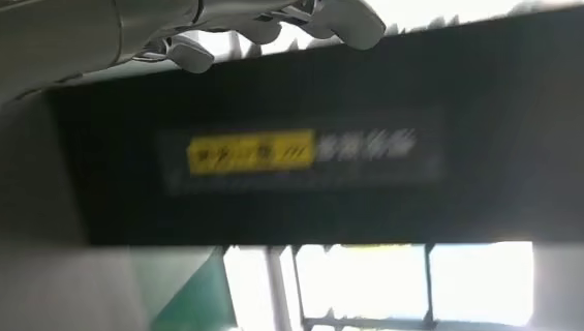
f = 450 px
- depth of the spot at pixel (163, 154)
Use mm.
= 335
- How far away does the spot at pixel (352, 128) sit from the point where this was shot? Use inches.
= 11.5
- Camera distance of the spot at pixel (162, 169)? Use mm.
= 338
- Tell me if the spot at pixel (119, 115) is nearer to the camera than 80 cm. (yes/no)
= Yes.
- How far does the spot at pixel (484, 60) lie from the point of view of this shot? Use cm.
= 26.0
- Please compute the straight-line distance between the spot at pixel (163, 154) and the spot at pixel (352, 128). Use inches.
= 5.7
